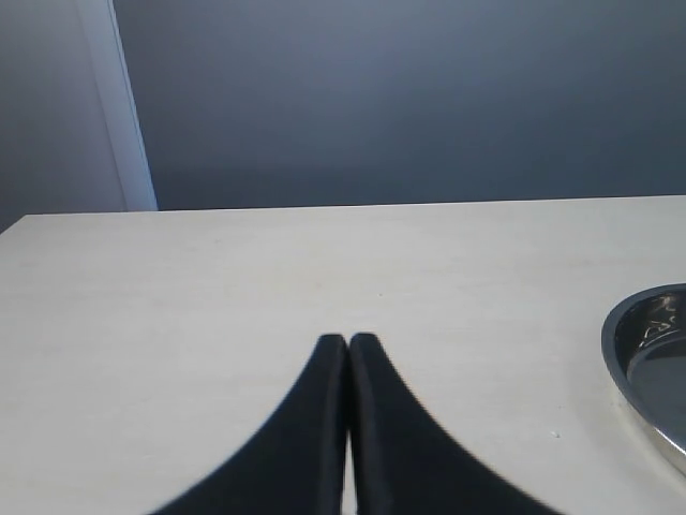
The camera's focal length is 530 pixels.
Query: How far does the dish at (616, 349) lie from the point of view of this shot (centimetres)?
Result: 38.6cm or so.
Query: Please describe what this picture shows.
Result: The picture shows a pale, mostly empty tabletop before a dark blue-grey background, with a dark, round-rimmed container partly visible at the right edge and the dark fingers of a gripper at the bottom.
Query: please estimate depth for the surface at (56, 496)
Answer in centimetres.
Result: 32.5cm.
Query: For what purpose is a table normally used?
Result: A table is normally used to provide a flat surface on which objects may be placed.
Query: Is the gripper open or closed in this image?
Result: The gripper appears to be closed, as its two fingers are together.
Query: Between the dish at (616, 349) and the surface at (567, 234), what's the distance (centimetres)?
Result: That's roughly 26.1cm.
